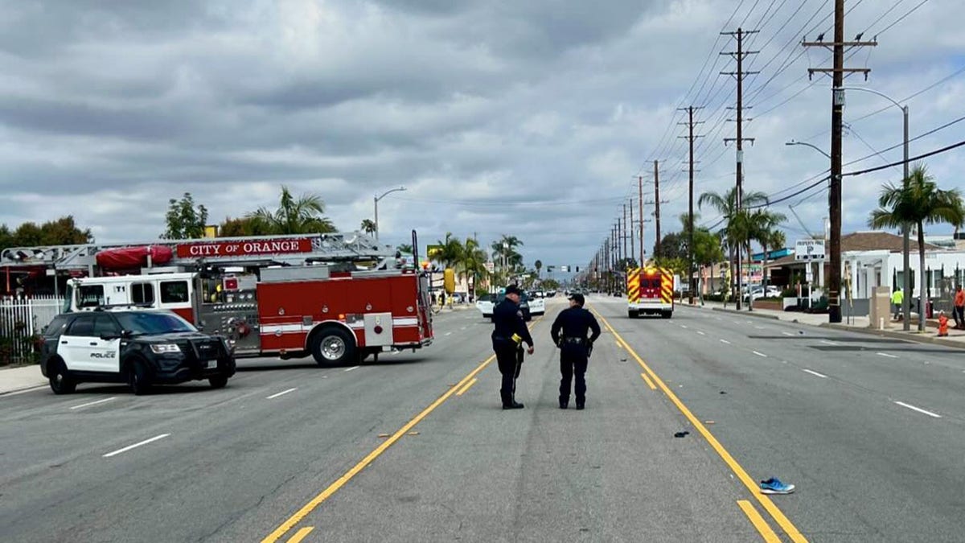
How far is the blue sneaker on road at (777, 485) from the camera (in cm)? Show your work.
Endpoints: (759, 485), (795, 485)
True size ≈ 32.0 cm
Size in the image = 795 − 759 = 36 px
Focal length ≈ 1000 px
Distance from the camera = focal length × true size ÷ size in the image = 1000 × 32.0 ÷ 36 = 888.9 cm
